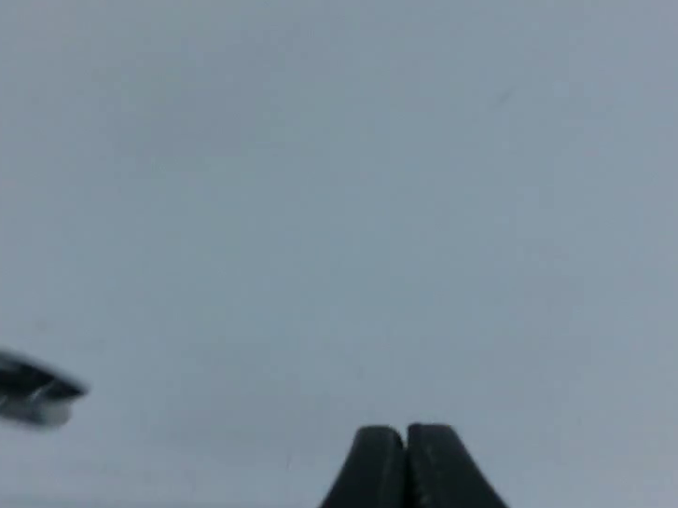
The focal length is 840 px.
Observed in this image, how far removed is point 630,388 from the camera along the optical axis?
2.479 ft

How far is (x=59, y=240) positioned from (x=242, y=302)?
19.5 cm

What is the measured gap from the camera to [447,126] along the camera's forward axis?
73.3 centimetres

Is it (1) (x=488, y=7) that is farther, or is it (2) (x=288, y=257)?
(2) (x=288, y=257)

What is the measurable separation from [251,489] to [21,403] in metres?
0.360

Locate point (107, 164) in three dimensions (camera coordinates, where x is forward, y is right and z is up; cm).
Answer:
(82.0, -22.0, 8.5)

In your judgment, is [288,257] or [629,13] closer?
[629,13]

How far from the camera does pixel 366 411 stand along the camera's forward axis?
0.827m

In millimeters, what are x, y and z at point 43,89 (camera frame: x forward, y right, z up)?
(816, -277, 155)

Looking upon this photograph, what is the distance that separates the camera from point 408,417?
2.684 feet

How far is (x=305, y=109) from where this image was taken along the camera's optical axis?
760mm

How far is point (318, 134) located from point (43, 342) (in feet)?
1.224

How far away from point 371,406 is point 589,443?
0.209 metres

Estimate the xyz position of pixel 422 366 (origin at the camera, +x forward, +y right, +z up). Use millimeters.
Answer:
(800, 80, -108)

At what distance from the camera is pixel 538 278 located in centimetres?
74.8

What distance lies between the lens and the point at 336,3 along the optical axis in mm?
728

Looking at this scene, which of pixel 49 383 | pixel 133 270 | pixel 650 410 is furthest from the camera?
pixel 133 270

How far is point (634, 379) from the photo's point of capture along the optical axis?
0.752 metres

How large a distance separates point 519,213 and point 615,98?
0.124m

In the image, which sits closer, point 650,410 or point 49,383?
point 49,383

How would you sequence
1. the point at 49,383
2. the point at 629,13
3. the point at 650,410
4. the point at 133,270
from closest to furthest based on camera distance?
the point at 49,383, the point at 629,13, the point at 650,410, the point at 133,270

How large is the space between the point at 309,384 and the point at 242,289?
4.50 inches

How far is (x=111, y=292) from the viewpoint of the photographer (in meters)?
0.857
